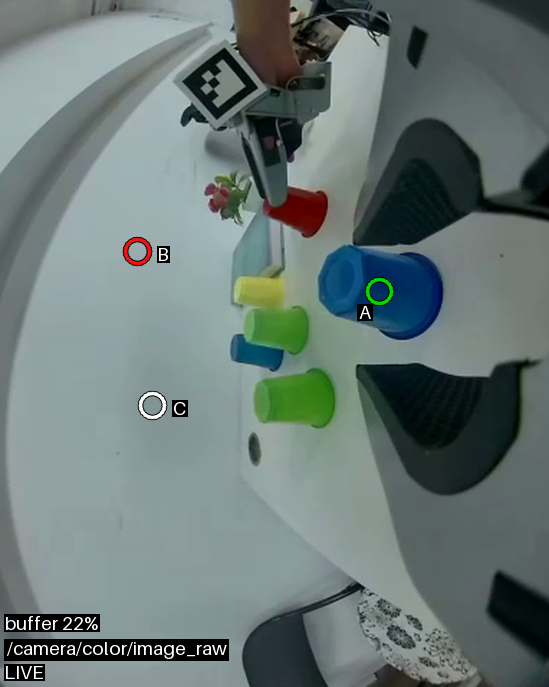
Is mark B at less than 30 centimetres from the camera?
No.
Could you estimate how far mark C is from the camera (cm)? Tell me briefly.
The camera is 45.6 centimetres from mark C.
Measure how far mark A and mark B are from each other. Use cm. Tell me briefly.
Best guess: 59.7 centimetres.
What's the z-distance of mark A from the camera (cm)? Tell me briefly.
The camera is 12.9 centimetres from mark A.
